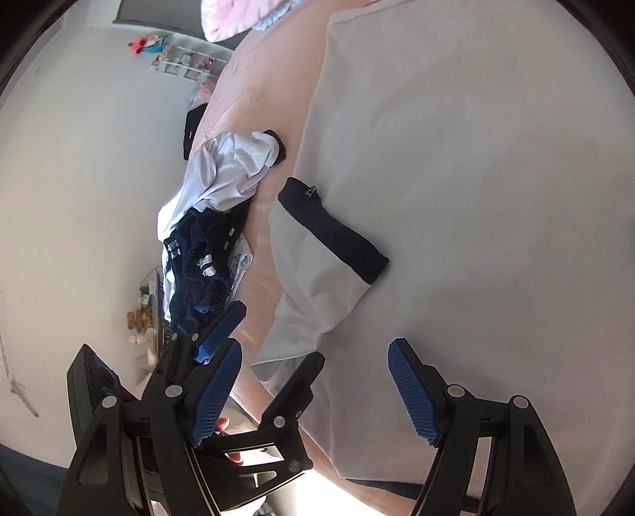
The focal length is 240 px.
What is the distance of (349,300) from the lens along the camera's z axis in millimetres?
146

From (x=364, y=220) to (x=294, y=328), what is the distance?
91 millimetres

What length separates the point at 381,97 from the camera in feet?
0.463

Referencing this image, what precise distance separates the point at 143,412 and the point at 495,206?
0.162 meters

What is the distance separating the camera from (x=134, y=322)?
56.52 inches

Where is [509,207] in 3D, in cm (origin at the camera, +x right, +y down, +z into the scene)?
(8.3, -3.0, 7.8)

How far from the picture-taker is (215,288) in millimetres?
302

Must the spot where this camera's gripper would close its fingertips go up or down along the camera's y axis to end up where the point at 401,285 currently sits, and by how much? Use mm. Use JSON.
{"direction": "up", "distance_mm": 32}

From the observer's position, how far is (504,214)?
81mm

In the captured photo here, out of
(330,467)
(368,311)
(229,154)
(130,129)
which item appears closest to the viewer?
(368,311)

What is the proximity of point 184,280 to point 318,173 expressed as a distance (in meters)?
0.253

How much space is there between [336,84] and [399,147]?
14.6cm

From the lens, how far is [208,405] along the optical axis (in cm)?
7.1

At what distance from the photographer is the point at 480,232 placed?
0.091 metres

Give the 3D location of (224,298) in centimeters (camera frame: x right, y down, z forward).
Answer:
(-11.9, 2.8, 29.8)

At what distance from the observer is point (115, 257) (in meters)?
1.483

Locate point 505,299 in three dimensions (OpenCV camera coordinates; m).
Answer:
(0.081, 0.010, 0.082)

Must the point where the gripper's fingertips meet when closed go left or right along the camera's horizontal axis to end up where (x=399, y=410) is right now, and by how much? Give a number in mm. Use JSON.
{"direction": "right", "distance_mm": 45}

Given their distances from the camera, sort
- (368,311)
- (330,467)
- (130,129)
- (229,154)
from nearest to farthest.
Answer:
1. (368,311)
2. (330,467)
3. (229,154)
4. (130,129)

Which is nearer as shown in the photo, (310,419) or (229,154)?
(310,419)

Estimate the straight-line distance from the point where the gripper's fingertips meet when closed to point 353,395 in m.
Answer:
0.047

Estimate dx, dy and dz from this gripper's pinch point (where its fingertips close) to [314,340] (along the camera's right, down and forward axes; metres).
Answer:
(-0.003, 0.007, 0.035)

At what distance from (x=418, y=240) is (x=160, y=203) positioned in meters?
2.199

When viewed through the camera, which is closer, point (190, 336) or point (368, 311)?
point (368, 311)

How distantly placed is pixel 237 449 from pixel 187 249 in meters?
0.312

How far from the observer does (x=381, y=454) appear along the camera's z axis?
0.117 m

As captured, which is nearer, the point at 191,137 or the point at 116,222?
the point at 116,222
